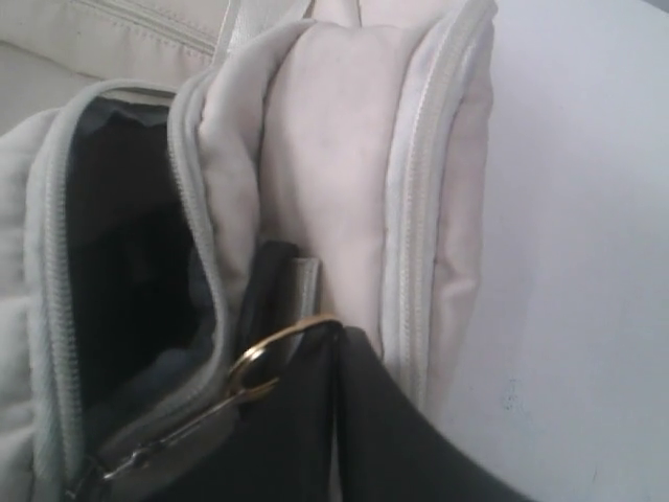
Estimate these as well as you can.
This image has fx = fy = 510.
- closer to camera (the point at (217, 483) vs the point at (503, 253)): the point at (217, 483)
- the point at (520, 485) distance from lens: 27.3 cm
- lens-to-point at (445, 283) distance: 14.1 cm
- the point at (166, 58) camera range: 24.9 cm
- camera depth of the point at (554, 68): 34.9 cm
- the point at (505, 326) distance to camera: 29.4 cm
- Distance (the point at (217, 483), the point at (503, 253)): 26.9 cm
